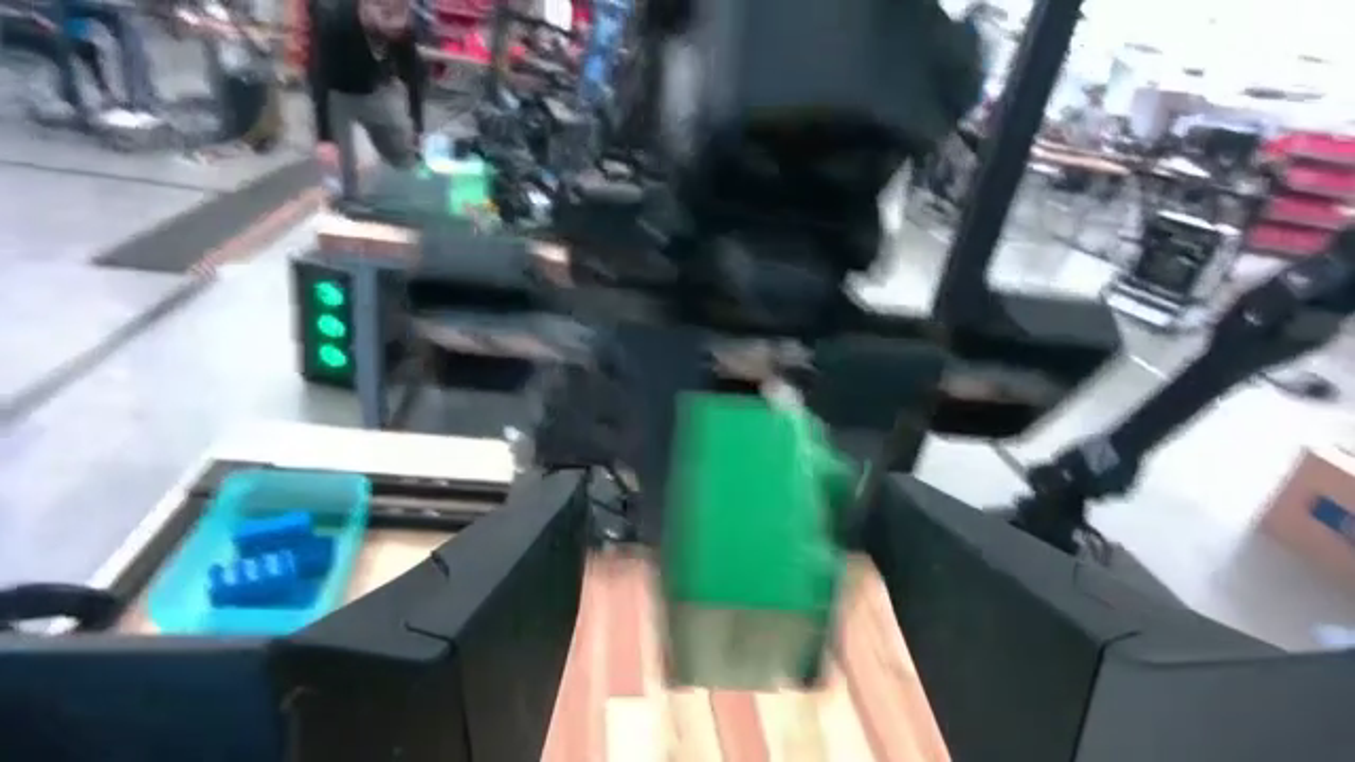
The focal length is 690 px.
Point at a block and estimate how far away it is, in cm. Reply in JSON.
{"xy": [754, 538], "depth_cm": 9.5}
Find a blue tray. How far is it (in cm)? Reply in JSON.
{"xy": [267, 553], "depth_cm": 61.4}
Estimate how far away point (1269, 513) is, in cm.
258.2
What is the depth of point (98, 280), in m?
3.037
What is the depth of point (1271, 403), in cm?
383.0
